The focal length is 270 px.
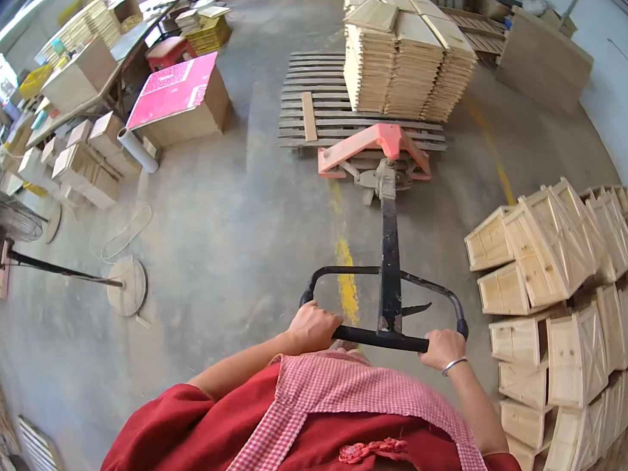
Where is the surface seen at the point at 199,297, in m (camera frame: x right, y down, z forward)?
(-0.608, 0.320, 1.280)

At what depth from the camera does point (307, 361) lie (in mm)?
274

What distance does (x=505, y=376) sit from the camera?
102.2cm

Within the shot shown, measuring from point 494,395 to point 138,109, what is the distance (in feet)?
9.32

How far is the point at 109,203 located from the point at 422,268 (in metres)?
2.14

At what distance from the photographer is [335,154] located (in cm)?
129.3

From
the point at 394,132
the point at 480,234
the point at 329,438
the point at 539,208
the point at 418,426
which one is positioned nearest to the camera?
the point at 329,438

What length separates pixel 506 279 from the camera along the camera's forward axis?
39.36 inches

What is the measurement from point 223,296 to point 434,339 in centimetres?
109.5

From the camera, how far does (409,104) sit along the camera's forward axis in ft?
4.46

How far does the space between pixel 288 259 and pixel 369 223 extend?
1.571 ft

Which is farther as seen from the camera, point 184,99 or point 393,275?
point 184,99

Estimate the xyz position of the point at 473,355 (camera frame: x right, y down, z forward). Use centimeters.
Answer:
(89.0, 67.0, 117.7)

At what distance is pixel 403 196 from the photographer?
1.47 meters

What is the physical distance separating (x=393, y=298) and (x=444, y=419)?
14.35 inches

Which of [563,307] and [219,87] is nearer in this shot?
[563,307]

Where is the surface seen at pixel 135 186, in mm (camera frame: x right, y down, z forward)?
(-1269, -356, 1544)

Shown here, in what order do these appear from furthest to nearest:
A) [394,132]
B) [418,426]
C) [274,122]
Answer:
1. [274,122]
2. [394,132]
3. [418,426]

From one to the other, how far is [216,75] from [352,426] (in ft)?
6.59

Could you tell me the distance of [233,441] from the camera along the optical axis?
153 millimetres

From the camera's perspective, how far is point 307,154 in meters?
1.58

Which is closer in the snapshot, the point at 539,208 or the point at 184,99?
the point at 539,208

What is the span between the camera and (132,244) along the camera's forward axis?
1.41 meters
